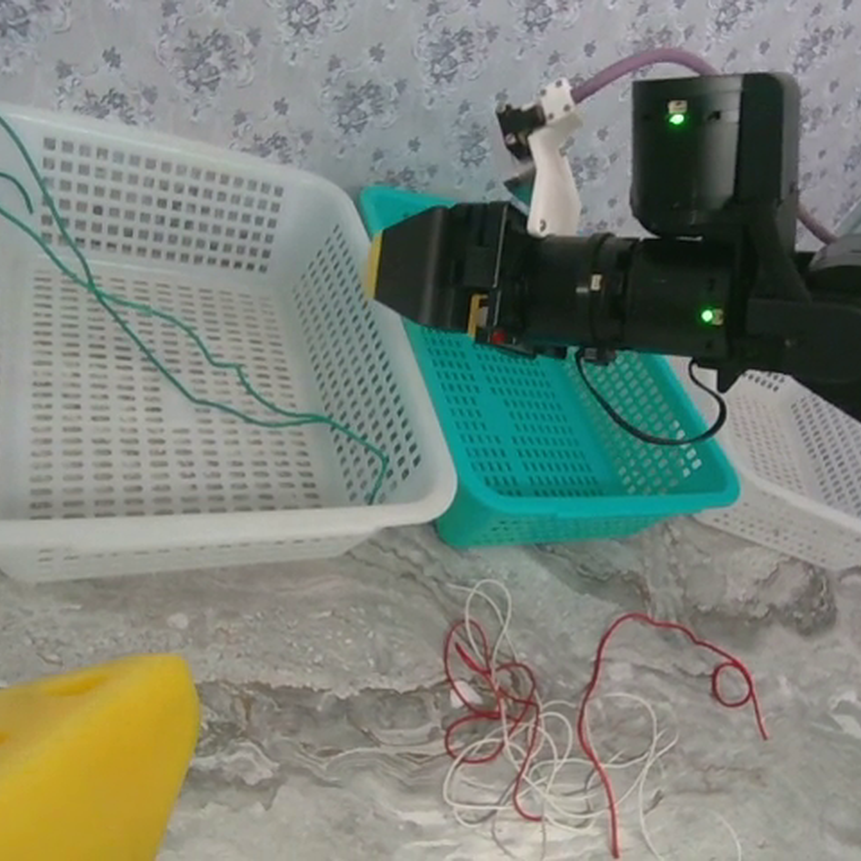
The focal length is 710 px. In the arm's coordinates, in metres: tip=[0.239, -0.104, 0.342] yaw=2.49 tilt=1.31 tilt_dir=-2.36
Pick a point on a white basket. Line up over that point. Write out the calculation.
White basket: at (88, 474)
Where the gripper would land: below the picture
Error right in the picture: about -0.150 m
Error up in the picture: about 0.251 m
Picture right, in the arm's axes = (cos(yaw), sin(yaw)) = (cos(2.49), sin(2.49)) = (-0.795, 0.606)
Picture up, in the arm's axes = (-sin(yaw), cos(yaw)) = (-0.606, -0.795)
Move = error right * picture right + error up * picture up = -0.150 * (-0.795, 0.606) + 0.251 * (-0.606, -0.795) = (-0.033, -0.290) m
New position = tip + move = (0.239, -0.104) + (-0.033, -0.290) = (0.206, -0.394) m
Length of the move = sqrt((-0.033)^2 + (-0.290)^2) = 0.292 m
Lined up already (within 0.02 m)? 0.292 >= 0.02, so no
